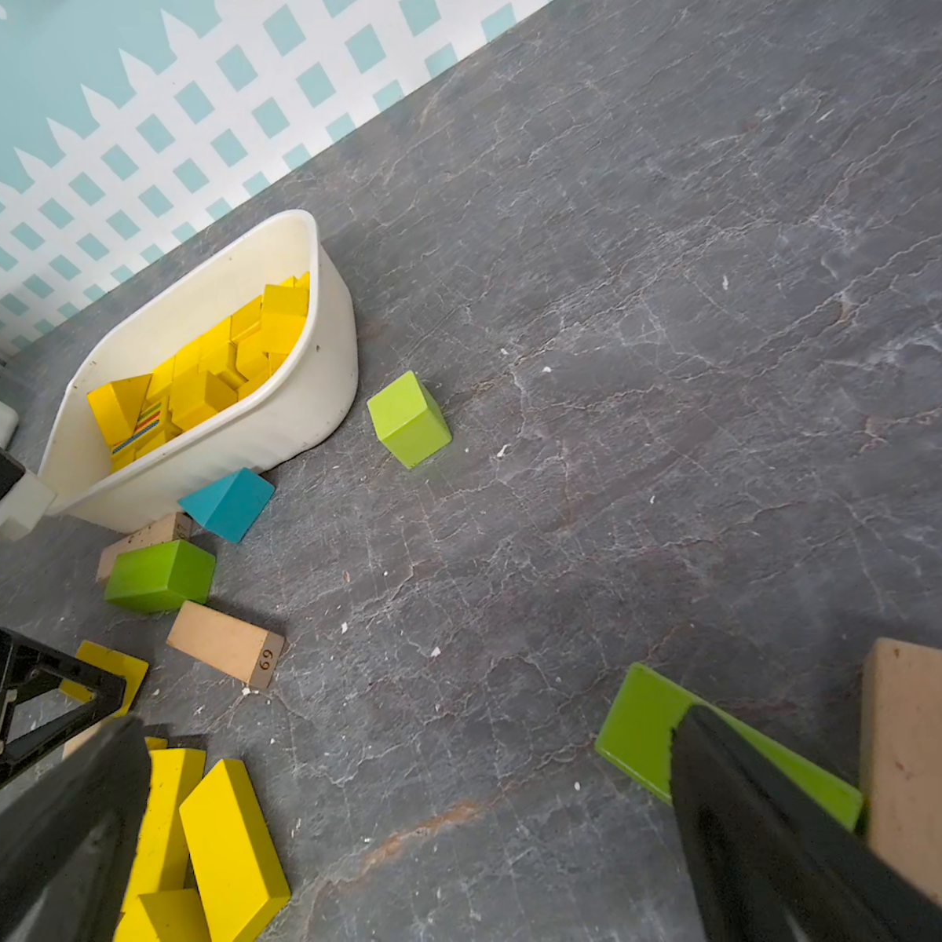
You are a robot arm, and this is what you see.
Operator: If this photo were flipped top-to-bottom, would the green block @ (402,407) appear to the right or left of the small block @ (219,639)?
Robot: right
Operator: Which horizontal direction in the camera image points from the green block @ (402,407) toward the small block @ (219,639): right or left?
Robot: left
